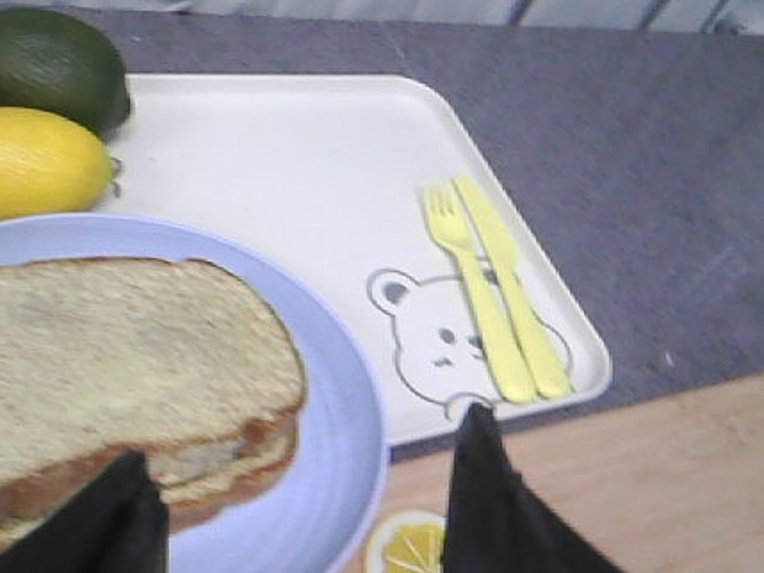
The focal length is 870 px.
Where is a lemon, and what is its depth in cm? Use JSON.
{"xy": [6, 161], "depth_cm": 39.1}
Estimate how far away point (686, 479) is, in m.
0.45
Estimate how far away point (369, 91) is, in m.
0.59
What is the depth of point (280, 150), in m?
0.53
